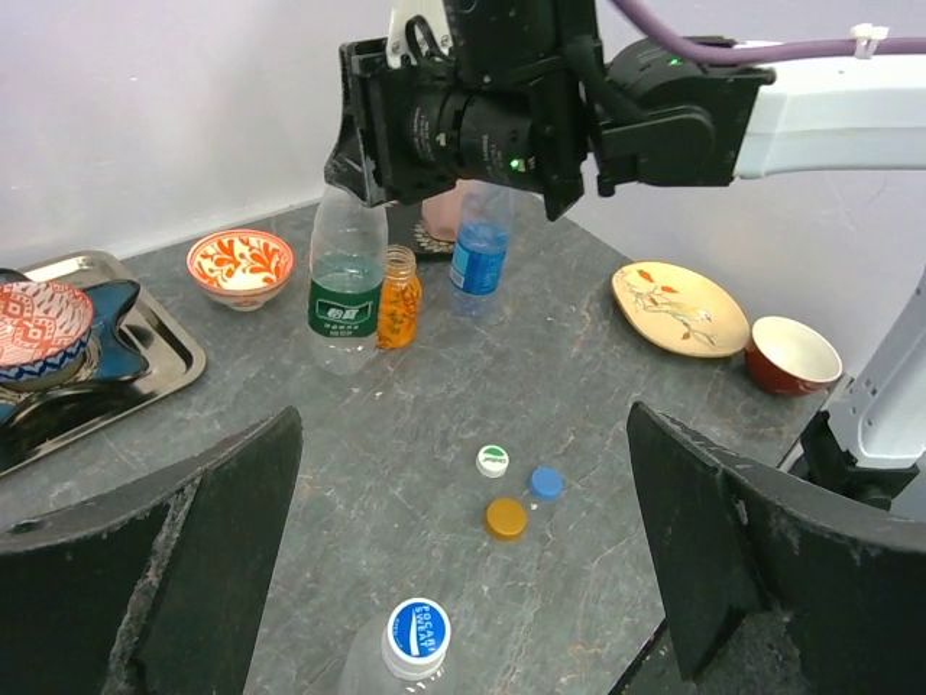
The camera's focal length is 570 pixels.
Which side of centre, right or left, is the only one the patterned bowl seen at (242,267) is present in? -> Left
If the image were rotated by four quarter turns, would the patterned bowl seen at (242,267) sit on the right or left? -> Left
